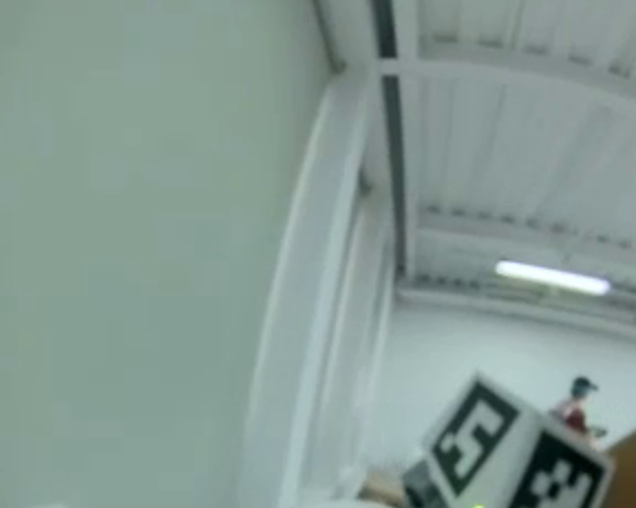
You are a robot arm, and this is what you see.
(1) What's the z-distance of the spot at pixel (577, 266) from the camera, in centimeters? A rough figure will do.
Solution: Close to 281 centimeters.
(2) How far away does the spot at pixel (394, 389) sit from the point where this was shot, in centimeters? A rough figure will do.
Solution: About 367 centimeters from the camera.
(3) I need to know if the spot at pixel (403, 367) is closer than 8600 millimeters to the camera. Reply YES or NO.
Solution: YES
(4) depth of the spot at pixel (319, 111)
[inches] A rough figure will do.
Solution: Its depth is about 60 inches.
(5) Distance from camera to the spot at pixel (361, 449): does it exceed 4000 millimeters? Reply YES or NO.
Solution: NO
